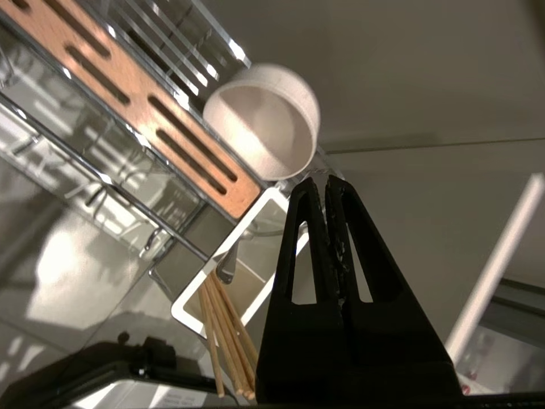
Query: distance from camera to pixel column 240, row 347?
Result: 13.6 inches
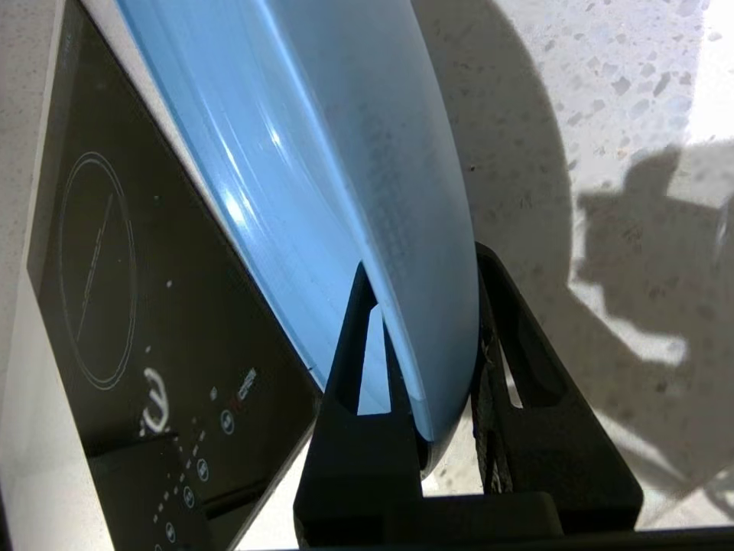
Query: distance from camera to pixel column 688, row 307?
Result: 4.3 inches
